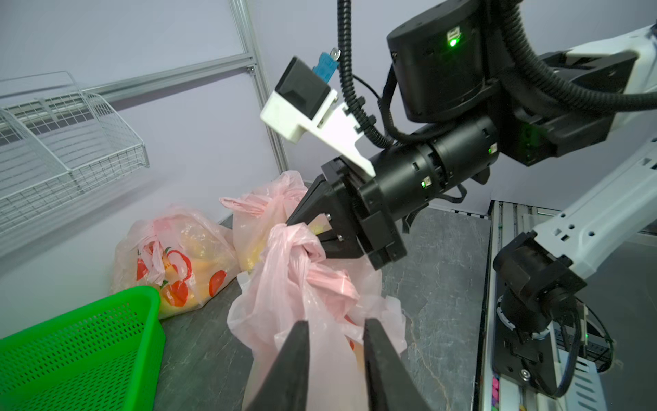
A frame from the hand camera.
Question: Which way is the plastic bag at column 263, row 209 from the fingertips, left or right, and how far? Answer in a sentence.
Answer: The lateral shift required before the jaws line up with the plastic bag at column 263, row 209 is 13.8 cm to the left.

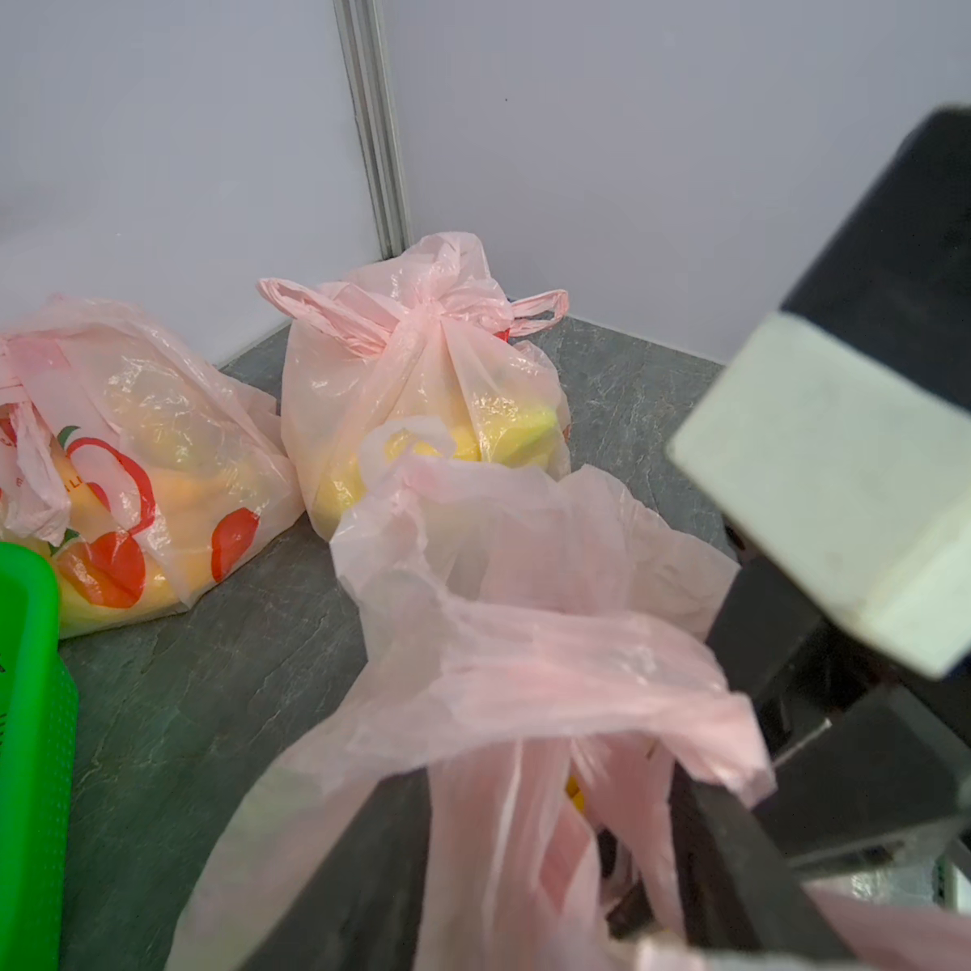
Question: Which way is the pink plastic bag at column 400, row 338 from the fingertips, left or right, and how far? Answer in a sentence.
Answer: The lateral shift required before the jaws line up with the pink plastic bag at column 400, row 338 is 9.4 cm to the left.

